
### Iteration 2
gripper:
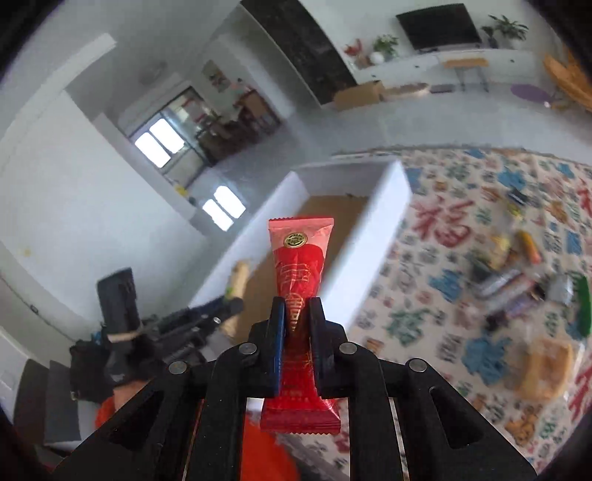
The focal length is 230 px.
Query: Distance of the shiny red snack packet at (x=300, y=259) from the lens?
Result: 0.14 meters
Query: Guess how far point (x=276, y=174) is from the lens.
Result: 2.36 meters
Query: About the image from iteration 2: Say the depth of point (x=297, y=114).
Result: 3.69 meters
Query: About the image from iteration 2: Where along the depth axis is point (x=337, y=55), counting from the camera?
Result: 2.17 meters

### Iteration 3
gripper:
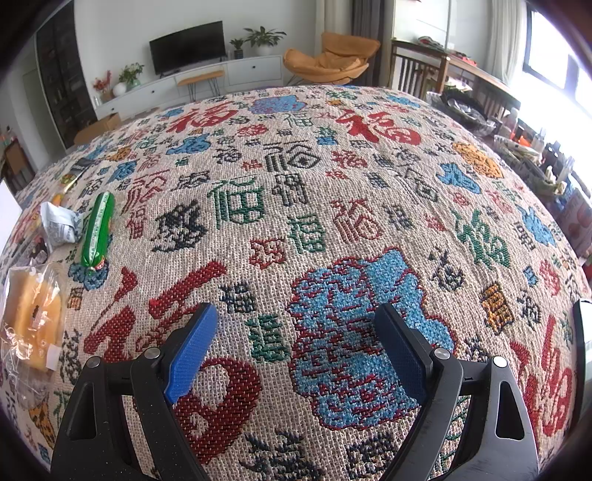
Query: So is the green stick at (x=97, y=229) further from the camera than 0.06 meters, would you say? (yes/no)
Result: yes
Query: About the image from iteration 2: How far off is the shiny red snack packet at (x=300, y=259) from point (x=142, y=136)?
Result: 5.60 meters
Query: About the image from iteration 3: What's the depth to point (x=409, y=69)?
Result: 1.33 meters
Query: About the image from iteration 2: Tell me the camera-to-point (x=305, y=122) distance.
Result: 3.08 meters
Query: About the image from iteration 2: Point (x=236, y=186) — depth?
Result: 2.87 meters
